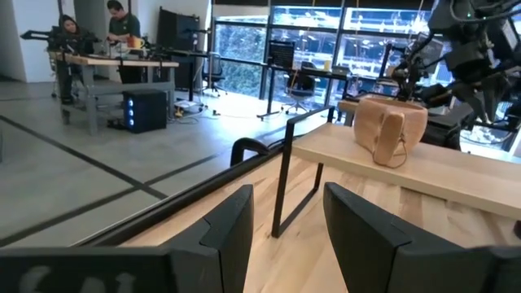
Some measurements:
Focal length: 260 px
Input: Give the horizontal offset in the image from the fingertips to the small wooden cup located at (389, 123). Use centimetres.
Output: right 13.0 cm
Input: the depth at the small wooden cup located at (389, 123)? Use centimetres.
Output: 29.3 cm
